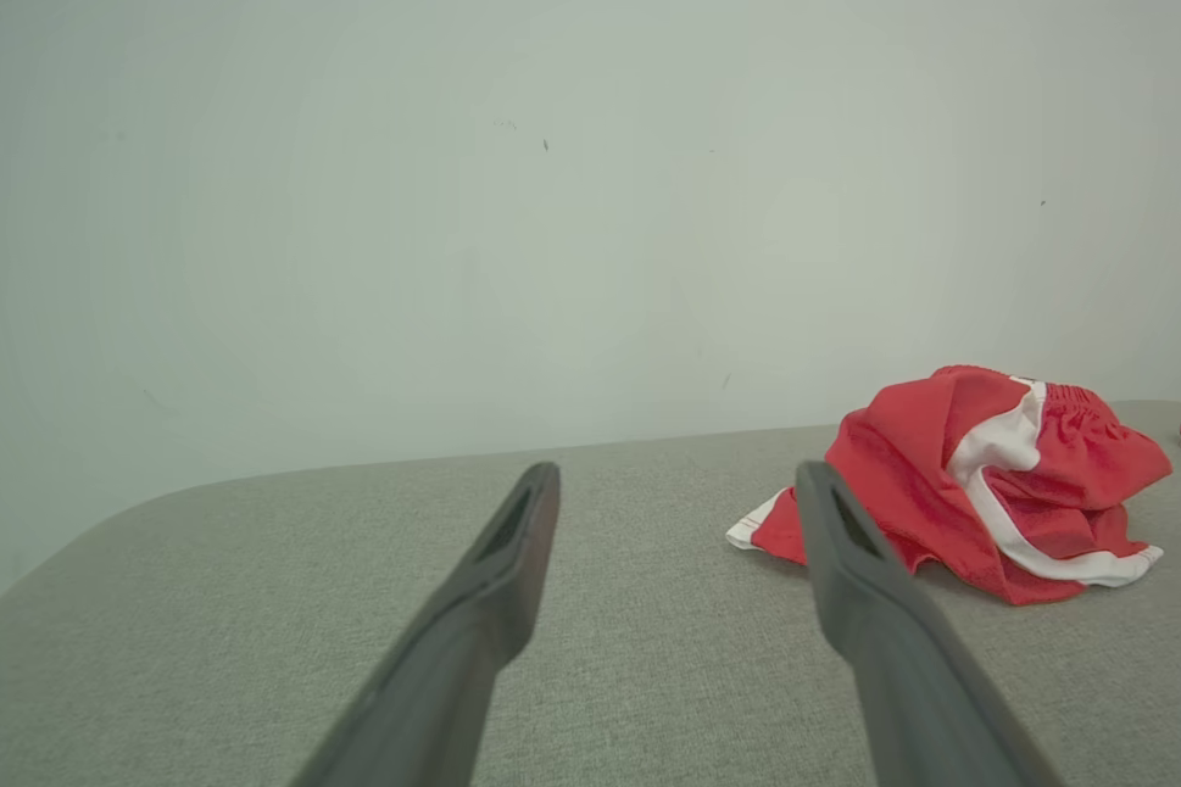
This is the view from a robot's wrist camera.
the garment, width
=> 6.1 inches
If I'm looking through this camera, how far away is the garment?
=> 12.0 inches
